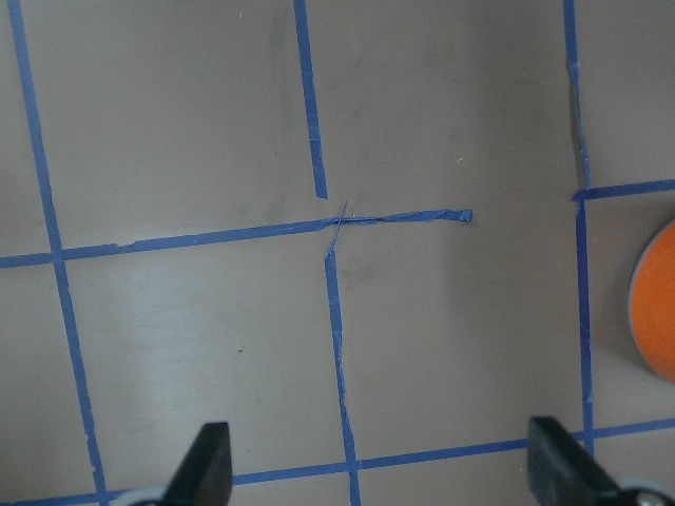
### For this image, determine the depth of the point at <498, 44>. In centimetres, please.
approx. 43.3 cm

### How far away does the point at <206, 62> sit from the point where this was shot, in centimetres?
approx. 42.6 cm

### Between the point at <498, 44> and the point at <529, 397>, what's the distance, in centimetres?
approx. 33.3 cm

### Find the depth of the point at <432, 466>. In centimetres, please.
approx. 48.6 cm

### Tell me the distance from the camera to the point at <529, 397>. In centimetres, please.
approx. 48.0 cm

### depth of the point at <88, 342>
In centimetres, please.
approx. 45.5 cm

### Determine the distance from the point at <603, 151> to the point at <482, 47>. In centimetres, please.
approx. 14.7 cm

